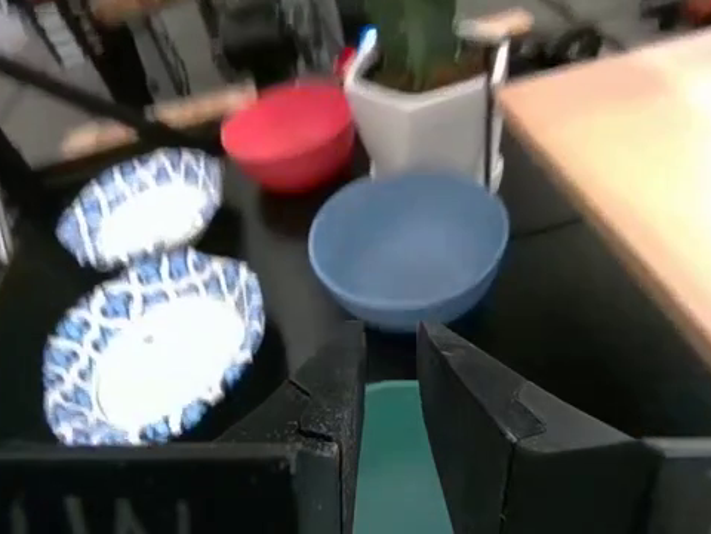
| the blue bowl seen at (x=408, y=239) distance (gripper tips) | 324 mm |
| the green bowl seen at (x=402, y=505) distance (gripper tips) | 228 mm |
